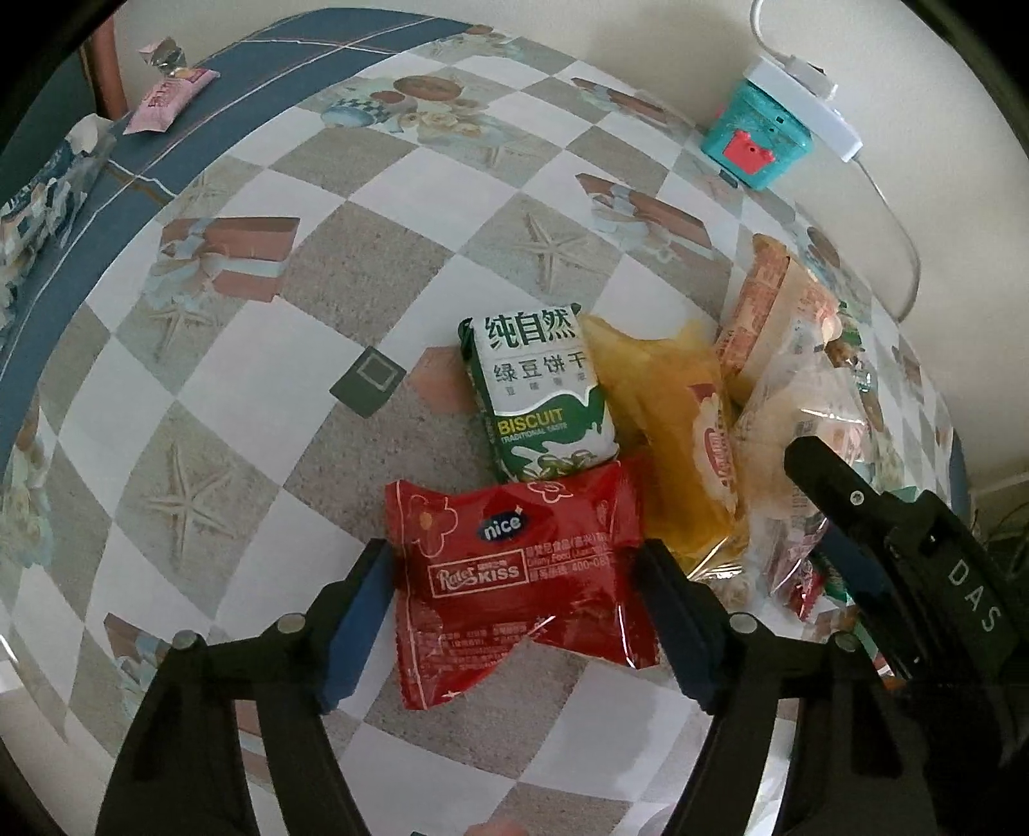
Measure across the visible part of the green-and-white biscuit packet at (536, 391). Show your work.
Actual size ≈ 4.1 cm
Edges: (481, 407), (595, 375)
Apparent size = √((595 - 481)² + (407 - 375)²) = 118 px
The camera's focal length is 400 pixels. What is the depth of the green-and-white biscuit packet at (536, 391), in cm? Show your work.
Depth = focal length × actual size / apparent size = 400 × 4.1 / 118 = 13.9 cm
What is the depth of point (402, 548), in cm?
11.5
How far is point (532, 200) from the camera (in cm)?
18.2
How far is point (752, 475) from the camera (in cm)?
12.5
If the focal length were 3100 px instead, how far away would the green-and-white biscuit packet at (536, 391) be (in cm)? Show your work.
Depth = focal length × actual size / apparent size = 3100 × 4.1 / 118 = 107.7 cm
